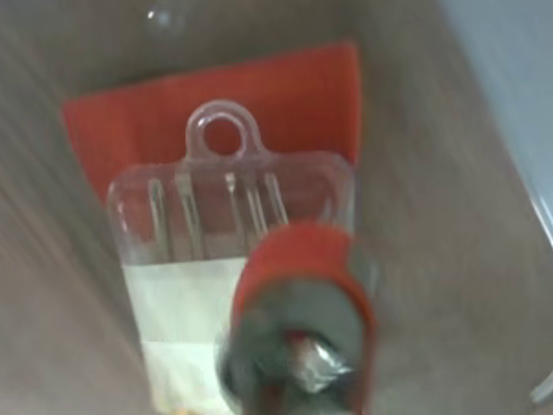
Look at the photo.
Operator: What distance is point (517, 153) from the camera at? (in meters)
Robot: 0.217 m
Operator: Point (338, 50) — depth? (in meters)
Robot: 0.200 m
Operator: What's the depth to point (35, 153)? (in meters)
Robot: 0.214 m
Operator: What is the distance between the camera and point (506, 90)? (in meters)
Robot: 0.213 m
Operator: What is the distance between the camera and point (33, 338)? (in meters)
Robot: 0.227 m
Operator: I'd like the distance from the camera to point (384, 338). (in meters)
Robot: 0.230 m
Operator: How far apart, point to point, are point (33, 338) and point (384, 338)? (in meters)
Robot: 0.135 m
